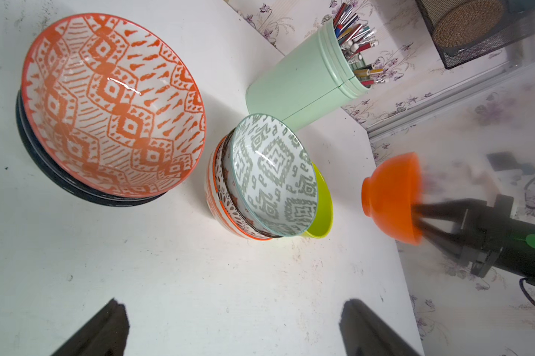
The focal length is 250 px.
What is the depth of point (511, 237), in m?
0.27
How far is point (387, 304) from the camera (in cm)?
51.6
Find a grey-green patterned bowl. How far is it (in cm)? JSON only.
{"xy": [271, 165], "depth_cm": 29.9}
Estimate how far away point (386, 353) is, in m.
0.07
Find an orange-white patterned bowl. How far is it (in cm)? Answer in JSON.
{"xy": [113, 105], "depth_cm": 20.3}
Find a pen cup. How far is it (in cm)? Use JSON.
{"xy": [311, 83], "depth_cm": 32.9}
